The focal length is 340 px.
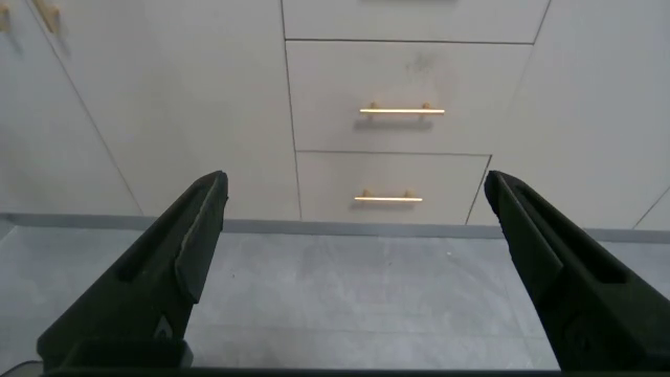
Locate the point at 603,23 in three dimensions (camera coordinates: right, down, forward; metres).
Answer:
(0.418, -0.255, 0.518)

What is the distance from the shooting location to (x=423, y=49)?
0.556 meters

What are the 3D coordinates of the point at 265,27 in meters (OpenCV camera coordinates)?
(-0.108, -0.259, 0.544)

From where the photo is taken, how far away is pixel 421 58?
56.6 centimetres

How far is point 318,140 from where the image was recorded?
2.263 ft

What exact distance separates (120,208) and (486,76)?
88.0 cm

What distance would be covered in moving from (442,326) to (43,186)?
3.266 ft

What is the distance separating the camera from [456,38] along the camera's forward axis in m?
0.542

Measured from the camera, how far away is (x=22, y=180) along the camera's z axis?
0.803 meters

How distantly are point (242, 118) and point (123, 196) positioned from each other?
1.325ft

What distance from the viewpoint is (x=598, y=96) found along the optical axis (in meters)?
0.599

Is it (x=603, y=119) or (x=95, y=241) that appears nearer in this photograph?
(x=603, y=119)

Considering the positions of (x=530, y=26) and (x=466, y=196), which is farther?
(x=466, y=196)

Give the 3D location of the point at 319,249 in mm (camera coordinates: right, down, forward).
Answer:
(-34, 163, 917)

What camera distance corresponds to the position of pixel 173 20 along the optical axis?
1.775 ft

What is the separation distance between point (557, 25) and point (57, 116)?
36.19 inches

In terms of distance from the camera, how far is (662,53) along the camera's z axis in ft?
1.792

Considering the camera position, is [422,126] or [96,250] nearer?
[422,126]

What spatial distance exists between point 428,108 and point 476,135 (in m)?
0.119

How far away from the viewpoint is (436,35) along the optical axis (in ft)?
1.774

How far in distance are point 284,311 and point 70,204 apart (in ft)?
1.988
